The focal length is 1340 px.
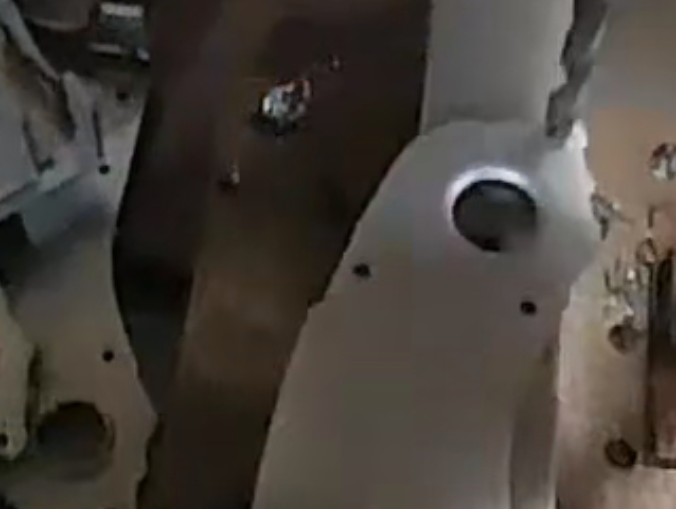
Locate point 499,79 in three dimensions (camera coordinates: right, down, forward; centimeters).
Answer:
(4.3, -4.7, 36.0)

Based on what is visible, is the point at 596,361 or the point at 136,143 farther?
the point at 136,143

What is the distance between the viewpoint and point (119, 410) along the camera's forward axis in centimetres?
43.3

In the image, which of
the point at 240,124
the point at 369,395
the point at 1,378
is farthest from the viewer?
the point at 240,124

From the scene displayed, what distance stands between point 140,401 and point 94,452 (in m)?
0.022

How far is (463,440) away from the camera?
0.310 metres

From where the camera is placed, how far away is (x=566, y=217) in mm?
339

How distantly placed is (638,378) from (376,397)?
0.142 meters

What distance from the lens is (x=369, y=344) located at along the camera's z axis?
0.321 m

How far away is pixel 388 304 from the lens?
1.070 feet

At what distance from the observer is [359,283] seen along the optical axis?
328 millimetres

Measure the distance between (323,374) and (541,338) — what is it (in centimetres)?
5.4

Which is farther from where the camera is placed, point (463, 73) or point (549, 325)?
point (463, 73)

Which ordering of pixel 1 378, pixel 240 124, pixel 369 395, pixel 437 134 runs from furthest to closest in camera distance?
pixel 240 124, pixel 1 378, pixel 437 134, pixel 369 395

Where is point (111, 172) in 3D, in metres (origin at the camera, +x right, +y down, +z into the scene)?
(-0.079, -0.028, 0.469)

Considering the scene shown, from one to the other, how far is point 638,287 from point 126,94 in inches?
7.60

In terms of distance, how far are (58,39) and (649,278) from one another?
8.71 inches

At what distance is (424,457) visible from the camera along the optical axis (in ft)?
1.009

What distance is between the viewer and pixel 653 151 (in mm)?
466

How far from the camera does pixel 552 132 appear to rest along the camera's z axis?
13.74 inches

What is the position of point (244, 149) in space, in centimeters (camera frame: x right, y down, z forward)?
(-3.2, -3.6, 46.1)

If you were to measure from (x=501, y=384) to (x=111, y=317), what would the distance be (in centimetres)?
17.5
